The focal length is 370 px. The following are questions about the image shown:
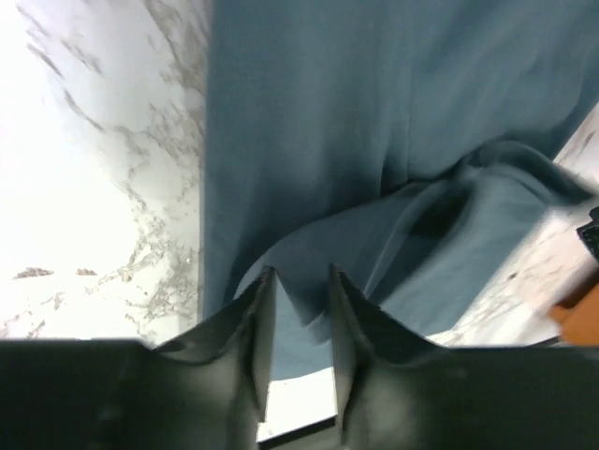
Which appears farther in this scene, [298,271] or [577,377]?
[298,271]

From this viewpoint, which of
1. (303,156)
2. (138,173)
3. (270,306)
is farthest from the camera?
(303,156)

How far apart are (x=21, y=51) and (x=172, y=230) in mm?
89

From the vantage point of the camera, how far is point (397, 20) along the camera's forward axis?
5.74 inches

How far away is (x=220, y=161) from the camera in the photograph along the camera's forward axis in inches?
6.30

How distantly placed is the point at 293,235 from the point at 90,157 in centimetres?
9.9

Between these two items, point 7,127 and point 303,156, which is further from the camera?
point 303,156

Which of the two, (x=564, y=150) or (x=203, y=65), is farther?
(x=564, y=150)

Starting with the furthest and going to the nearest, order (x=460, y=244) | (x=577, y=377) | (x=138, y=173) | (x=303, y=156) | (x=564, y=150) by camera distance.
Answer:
(x=564, y=150) > (x=460, y=244) > (x=303, y=156) > (x=138, y=173) > (x=577, y=377)

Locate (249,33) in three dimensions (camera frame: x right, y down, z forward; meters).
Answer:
(-0.020, -0.069, 0.130)

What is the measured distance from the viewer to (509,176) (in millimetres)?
215

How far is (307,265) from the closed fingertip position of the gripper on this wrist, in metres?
0.036

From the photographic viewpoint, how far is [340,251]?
0.189 m

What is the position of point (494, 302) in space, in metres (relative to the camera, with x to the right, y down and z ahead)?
(0.219, 0.087, 0.420)

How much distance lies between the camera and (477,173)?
0.698 feet

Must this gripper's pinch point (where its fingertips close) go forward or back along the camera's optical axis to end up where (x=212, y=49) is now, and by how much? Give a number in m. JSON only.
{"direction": "back", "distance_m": 0.019}

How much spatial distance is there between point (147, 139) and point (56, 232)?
5.8 cm

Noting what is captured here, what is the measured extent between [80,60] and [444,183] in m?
0.184

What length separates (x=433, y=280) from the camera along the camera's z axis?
0.260 metres

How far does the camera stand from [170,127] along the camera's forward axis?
0.471 ft

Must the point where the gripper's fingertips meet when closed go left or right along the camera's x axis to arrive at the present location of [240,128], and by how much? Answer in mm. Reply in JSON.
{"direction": "left", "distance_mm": 25}

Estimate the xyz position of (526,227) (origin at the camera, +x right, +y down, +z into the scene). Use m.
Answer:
(0.152, 0.001, 0.249)

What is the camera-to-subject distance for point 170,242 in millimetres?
181

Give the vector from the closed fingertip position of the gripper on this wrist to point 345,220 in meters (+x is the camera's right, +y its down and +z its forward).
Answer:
(0.023, -0.022, 0.046)

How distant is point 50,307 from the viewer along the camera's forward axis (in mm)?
177

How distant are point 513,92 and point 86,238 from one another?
229 millimetres

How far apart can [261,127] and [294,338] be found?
0.123m
